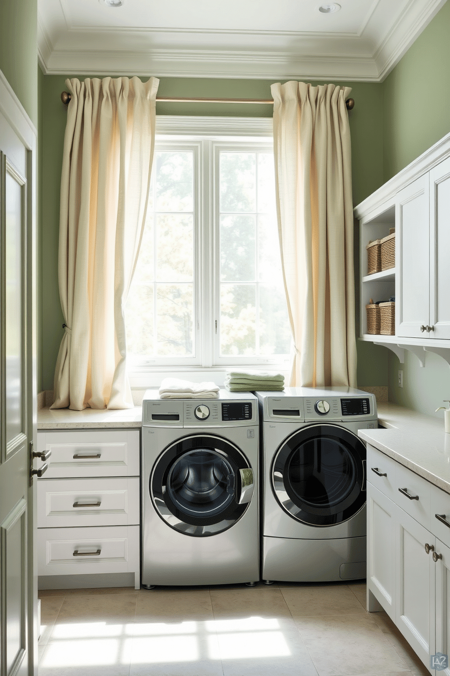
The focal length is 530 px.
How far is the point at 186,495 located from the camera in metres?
2.62

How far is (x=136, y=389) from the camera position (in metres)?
3.27

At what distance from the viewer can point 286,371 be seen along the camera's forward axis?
334 cm

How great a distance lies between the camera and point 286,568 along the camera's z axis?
2.67 metres

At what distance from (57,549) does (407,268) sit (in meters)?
2.14

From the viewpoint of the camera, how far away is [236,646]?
216 centimetres

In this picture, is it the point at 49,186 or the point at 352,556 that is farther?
the point at 49,186

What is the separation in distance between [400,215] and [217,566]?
1.91 metres

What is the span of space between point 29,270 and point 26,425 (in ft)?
1.58

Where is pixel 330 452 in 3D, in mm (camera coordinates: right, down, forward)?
(531, 574, 2676)

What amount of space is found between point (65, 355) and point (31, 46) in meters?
1.72

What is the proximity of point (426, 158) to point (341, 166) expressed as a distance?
107 centimetres

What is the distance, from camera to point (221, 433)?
2627mm

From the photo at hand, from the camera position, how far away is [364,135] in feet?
11.0

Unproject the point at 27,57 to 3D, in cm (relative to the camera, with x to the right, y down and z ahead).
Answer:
(-62, -88, 167)

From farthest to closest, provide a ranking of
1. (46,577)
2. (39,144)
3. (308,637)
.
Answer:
(39,144)
(46,577)
(308,637)

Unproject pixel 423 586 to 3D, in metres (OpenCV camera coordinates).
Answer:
(0.66, 0.82, 1.77)

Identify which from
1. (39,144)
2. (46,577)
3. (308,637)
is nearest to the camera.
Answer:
(308,637)

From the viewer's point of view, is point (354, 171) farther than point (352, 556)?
Yes

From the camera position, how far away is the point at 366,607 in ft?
7.95

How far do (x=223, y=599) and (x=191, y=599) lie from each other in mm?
154

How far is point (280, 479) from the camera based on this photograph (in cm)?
264
